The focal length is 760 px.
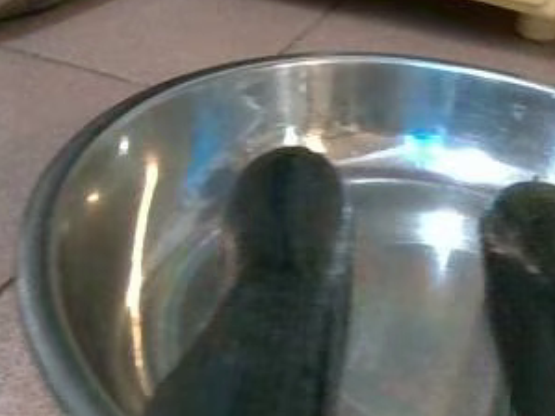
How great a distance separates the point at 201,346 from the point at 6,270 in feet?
0.362

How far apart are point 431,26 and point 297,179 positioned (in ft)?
0.773

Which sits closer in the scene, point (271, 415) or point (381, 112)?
point (271, 415)

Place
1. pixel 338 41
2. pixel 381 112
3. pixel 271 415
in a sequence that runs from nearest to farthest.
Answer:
pixel 271 415 → pixel 381 112 → pixel 338 41

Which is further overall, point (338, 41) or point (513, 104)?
point (338, 41)

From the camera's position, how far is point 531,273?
0.081 metres

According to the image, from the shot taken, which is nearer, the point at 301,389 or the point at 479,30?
the point at 301,389

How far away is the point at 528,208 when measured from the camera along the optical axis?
95 millimetres

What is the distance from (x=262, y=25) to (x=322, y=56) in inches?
4.22

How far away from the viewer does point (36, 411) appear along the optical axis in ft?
0.447

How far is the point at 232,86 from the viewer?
19.0cm

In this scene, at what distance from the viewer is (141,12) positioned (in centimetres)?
29.3

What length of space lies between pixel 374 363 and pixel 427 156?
0.076 meters

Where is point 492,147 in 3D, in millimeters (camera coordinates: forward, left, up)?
(213, -64, 18)

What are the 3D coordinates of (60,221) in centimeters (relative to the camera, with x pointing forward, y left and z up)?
(13.0, 3.6, -0.2)

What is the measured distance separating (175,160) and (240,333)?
0.112 meters

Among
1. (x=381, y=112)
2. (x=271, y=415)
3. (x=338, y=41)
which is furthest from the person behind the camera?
(x=338, y=41)

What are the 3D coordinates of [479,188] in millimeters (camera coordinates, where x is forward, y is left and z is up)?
(208, -58, 6)

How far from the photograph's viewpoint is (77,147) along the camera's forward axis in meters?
0.148

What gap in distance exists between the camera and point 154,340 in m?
0.147

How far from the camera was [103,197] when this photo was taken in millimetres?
148

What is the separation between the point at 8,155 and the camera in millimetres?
203

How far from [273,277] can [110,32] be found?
0.716 ft
